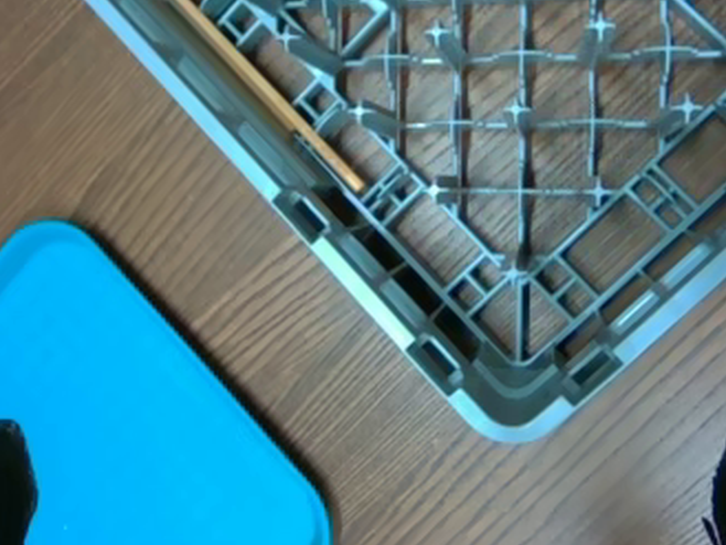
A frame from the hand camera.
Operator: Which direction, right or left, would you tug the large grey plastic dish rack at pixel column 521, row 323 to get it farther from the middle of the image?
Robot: right
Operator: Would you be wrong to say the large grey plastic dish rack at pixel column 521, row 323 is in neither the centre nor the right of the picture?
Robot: yes
